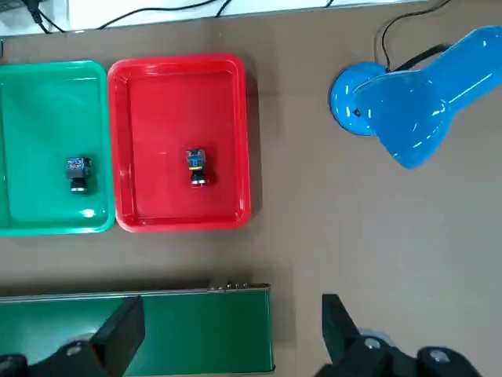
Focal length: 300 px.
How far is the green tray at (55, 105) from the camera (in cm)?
58.1
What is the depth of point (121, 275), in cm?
62.3
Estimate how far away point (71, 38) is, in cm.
60.9
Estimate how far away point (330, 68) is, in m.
0.595
